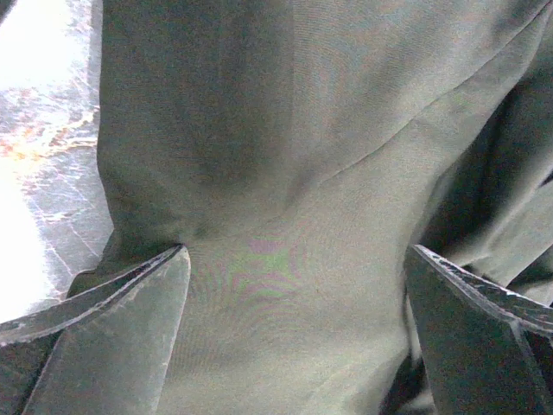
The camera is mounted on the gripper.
> Which one's nearer, the spot at pixel x=443, y=312 or the spot at pixel x=340, y=111?
spot at pixel x=443, y=312
> Please tell me whether the spot at pixel x=277, y=45 or the spot at pixel x=526, y=280 is farther from the camera.
spot at pixel x=526, y=280
> Which is more close to camera, the spot at pixel x=547, y=122 or the spot at pixel x=451, y=232?
spot at pixel x=547, y=122
> 0.031 m — is the spot at pixel x=523, y=395 closer than that to the camera? Answer yes or no.
No
